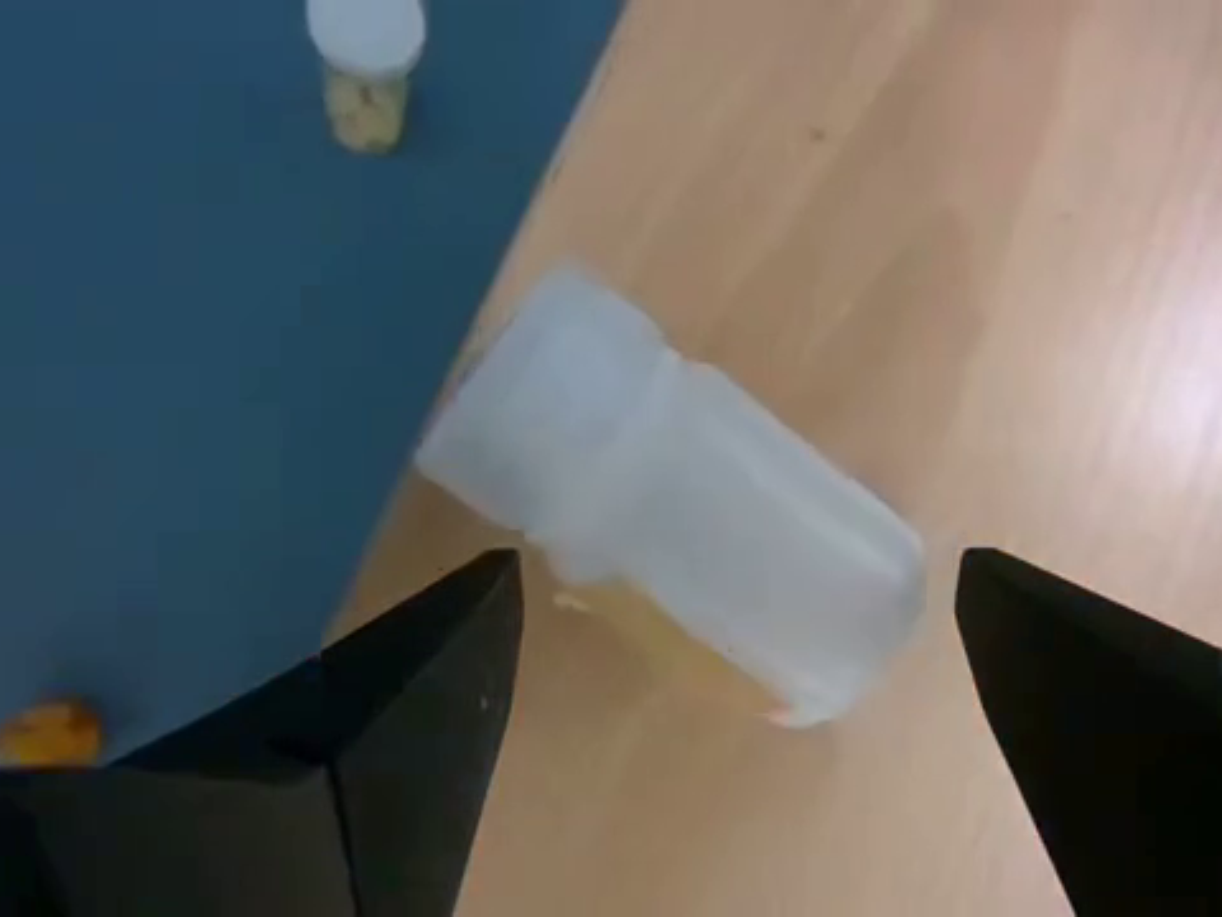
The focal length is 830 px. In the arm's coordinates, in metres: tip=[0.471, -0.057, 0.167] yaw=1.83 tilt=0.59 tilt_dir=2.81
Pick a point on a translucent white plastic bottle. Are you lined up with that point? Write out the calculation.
Translucent white plastic bottle: pixel (675, 497)
Going straight down, the gripper lands at: (762, 590)
Offset right in the image ≈ -0.013 m
Offset up in the image ≈ 0.012 m
Image right, in the arm's axes = (cos(yaw), sin(yaw)) = (cos(1.83), sin(1.83)) = (-0.256, 0.967)
Image up, in the arm's axes = (-sin(yaw), cos(yaw)) = (-0.967, -0.256)
Move = offset right × image right + offset up × image up = -0.013 × (-0.256, 0.967) + 0.012 × (-0.967, -0.256) = (-0.008, -0.016) m
Goal = tip + move = (0.471, -0.057) + (-0.008, -0.016) = (0.463, -0.073) m
Distance to move = √((-0.008)² + (-0.016)²) = 0.018 m
Lined up (within 0.02 m)? 0.018 < 0.02, so yes
